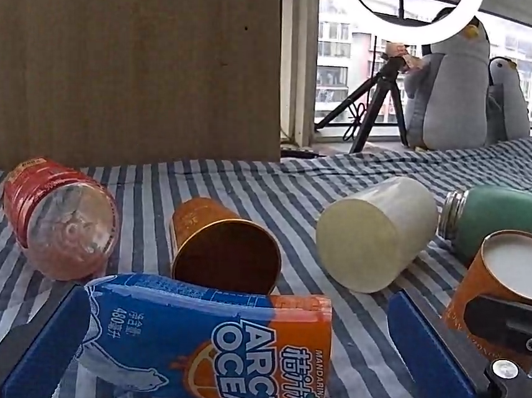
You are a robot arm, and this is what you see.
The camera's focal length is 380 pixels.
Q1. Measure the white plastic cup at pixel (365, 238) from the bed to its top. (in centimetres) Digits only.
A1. 7.0

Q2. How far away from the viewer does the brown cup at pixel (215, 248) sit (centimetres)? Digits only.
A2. 25.3

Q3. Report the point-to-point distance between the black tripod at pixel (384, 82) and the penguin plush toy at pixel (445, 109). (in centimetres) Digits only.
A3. 15.0

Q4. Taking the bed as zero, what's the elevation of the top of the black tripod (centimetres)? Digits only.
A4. 14.9

